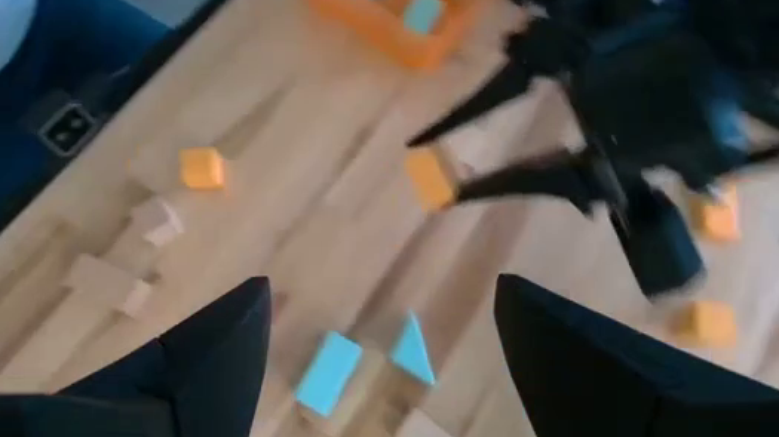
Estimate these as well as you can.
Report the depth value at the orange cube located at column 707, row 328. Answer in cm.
40.0
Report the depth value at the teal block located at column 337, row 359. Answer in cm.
38.8
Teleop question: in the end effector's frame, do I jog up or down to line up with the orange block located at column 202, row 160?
down
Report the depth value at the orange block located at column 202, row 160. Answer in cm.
44.3
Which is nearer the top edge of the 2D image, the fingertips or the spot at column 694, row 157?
the spot at column 694, row 157
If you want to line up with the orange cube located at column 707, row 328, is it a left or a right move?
right
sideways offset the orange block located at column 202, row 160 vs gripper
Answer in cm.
left by 14.0
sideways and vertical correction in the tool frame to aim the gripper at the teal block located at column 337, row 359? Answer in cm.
left by 1.5, down by 19.1
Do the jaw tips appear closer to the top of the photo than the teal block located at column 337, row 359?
yes
